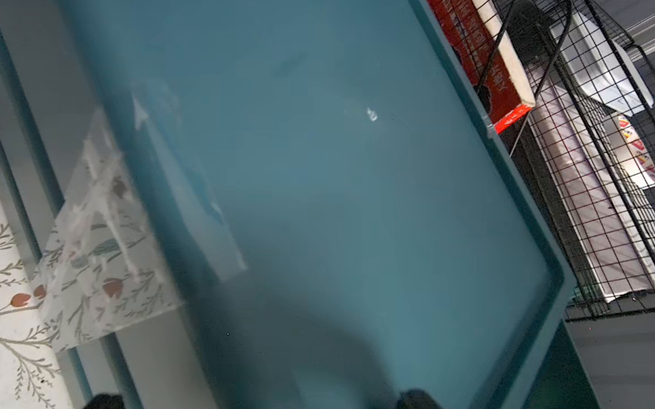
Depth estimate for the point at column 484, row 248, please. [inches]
6.5 inches
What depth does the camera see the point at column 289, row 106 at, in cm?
11.5 centimeters
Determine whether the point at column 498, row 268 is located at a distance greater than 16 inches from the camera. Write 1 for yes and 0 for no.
0
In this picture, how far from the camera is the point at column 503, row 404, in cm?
12.7 centimeters
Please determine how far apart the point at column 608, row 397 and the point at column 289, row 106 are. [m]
0.792 meters
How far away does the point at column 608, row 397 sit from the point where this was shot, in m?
0.694 meters
